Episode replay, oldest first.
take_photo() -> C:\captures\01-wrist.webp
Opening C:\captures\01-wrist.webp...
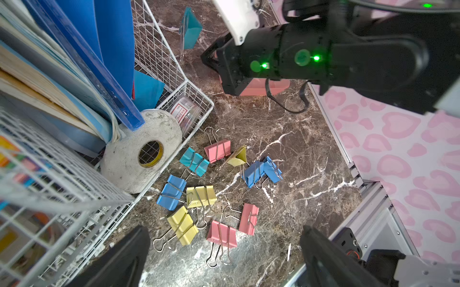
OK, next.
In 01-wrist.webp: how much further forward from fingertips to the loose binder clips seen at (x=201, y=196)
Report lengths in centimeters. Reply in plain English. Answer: Moving straight along its axis, the tool tip reaches the level of the loose binder clips seen at (x=201, y=196) after 16.0 centimeters.
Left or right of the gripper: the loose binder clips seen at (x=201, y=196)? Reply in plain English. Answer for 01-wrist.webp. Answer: In the photo, the loose binder clips seen at (x=201, y=196) are found to the left of the gripper.
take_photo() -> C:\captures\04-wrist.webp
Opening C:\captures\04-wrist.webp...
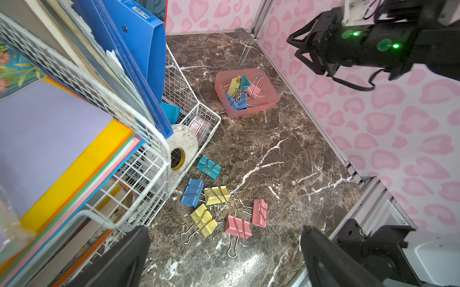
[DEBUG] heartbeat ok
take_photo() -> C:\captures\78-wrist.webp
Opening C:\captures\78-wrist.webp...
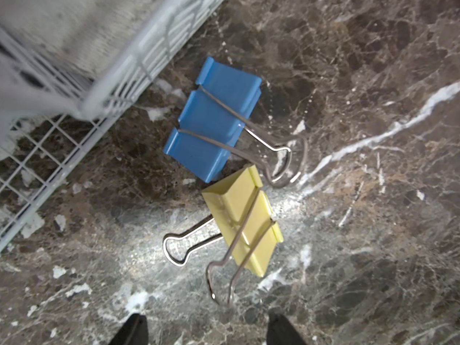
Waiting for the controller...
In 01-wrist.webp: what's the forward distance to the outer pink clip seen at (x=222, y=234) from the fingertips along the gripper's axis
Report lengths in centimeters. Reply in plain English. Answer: Measured along the approach axis, the fingertips are short of the outer pink clip seen at (x=222, y=234) by 12.8 centimeters.
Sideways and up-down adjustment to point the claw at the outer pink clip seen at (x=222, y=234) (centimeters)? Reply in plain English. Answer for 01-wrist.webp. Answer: The sideways and vertical offset from the gripper's axis to the outer pink clip seen at (x=222, y=234) is 0.5 centimeters to the left and 18.3 centimeters down.
